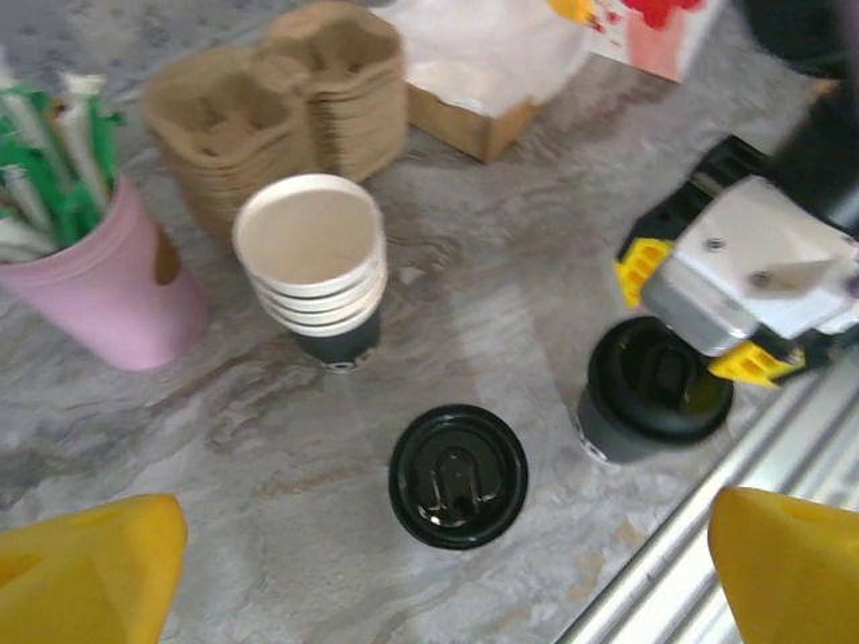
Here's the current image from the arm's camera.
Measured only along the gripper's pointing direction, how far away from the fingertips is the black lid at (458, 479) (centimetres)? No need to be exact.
20
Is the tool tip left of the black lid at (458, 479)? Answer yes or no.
yes
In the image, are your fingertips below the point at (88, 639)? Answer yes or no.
no
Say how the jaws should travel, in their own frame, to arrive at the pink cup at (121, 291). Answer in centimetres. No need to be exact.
22 left, 7 down, 27 forward
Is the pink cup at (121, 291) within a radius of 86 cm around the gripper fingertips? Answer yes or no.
yes
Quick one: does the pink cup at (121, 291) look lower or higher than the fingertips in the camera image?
higher
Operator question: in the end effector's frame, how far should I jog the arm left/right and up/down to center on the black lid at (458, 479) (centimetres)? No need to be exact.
1 right, 17 down
